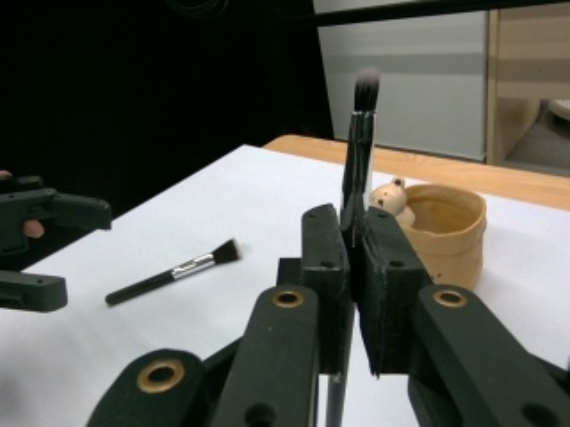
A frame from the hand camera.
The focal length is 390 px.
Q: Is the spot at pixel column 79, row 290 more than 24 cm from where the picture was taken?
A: yes
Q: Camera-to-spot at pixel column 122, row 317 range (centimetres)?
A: 39.6 cm
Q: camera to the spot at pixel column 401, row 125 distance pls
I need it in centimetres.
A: 163.8 cm
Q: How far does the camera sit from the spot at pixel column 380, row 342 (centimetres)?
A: 7.8 cm
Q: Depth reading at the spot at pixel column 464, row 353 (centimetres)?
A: 5.4 cm
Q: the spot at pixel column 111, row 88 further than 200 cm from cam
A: no
